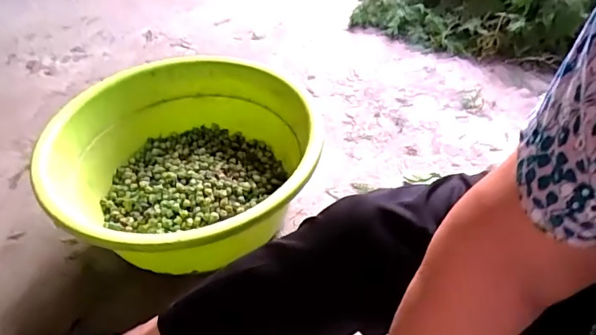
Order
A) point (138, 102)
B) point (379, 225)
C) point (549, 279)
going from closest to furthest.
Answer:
point (549, 279) → point (379, 225) → point (138, 102)

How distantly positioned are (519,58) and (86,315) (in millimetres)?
1135

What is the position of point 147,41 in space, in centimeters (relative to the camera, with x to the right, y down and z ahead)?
(-43.4, -36.4, 132.2)

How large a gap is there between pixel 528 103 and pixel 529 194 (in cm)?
95.0

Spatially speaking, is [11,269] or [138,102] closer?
[11,269]

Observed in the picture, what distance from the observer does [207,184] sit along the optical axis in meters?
0.799

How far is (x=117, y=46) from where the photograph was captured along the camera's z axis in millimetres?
1304

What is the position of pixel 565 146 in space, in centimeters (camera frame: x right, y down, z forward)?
(13.1, -1.0, 22.3)

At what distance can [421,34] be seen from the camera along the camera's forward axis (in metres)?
1.275

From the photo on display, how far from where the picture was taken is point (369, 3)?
1339 millimetres

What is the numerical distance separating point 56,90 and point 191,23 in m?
0.509

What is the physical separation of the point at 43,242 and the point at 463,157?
820 millimetres

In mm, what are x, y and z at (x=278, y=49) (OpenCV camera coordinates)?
(-54, -322, 1248)

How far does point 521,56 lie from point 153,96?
91.6 centimetres

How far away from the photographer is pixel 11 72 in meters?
1.277

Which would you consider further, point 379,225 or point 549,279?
point 379,225

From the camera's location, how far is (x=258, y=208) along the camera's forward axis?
1.988 feet

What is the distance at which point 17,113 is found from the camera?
116.5cm

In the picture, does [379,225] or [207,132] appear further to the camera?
[207,132]

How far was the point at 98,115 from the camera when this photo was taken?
814 mm

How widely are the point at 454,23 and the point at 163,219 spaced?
0.948 meters

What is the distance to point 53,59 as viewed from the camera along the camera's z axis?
125.0 centimetres

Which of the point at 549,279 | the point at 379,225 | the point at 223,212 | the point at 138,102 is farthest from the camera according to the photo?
the point at 138,102
